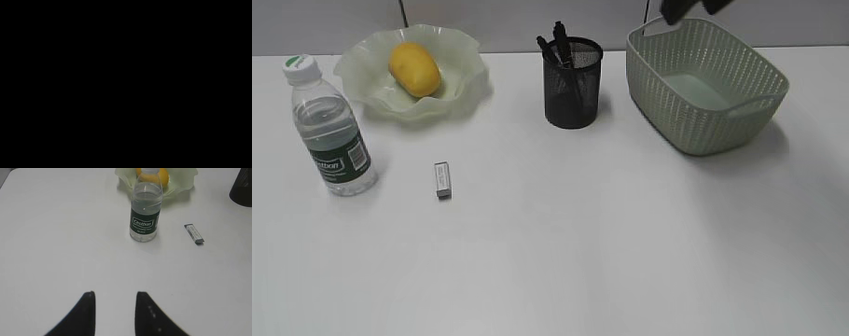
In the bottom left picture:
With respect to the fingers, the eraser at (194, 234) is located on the right.
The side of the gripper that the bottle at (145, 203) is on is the right.
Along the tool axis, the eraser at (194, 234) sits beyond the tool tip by 35.7 centimeters.
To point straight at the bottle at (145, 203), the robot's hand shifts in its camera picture up.
